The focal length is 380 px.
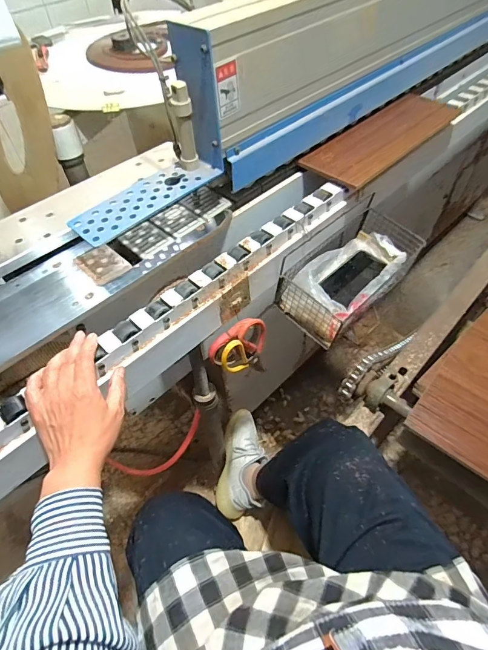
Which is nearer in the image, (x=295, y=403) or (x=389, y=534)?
(x=389, y=534)

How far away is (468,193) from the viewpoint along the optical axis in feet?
5.971

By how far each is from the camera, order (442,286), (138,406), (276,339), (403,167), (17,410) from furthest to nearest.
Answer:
1. (442,286)
2. (276,339)
3. (403,167)
4. (138,406)
5. (17,410)

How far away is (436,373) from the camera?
2.090ft

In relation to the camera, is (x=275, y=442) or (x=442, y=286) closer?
(x=275, y=442)

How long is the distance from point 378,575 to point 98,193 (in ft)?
2.268

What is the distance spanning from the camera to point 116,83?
1024 millimetres

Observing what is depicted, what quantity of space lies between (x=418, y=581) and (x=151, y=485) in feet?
3.269

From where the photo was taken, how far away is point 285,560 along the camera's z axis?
0.500 meters

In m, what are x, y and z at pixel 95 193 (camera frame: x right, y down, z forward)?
(-0.252, -0.223, 0.647)

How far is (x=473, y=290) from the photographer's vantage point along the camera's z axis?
911 mm

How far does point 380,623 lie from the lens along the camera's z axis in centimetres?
26.5

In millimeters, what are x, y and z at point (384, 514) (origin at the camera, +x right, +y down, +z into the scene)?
(185, 250, 501)

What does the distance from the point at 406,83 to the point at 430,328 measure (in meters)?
0.549

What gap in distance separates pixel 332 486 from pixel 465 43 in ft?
3.719

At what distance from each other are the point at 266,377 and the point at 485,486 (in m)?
0.807

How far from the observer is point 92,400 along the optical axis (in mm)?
413

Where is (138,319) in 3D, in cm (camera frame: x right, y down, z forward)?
(-13.7, -0.7, 49.3)

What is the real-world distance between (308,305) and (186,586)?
43.5cm

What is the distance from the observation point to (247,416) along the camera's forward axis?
1019 mm

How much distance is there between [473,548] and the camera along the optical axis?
1.134 meters

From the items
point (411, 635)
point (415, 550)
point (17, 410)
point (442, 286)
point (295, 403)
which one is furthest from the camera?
point (442, 286)

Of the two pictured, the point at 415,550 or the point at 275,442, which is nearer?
the point at 415,550
